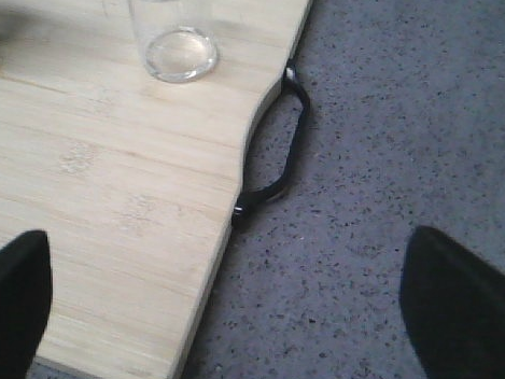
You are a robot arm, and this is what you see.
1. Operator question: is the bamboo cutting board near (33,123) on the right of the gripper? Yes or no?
no
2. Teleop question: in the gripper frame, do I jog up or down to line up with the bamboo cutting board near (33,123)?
down
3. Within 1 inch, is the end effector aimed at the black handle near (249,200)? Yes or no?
no
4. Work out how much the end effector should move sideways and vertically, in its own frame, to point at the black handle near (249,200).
right: 0.3 inches / down: 2.1 inches
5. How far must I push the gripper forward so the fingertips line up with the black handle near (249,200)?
4.9 inches
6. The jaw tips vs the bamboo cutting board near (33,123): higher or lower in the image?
lower
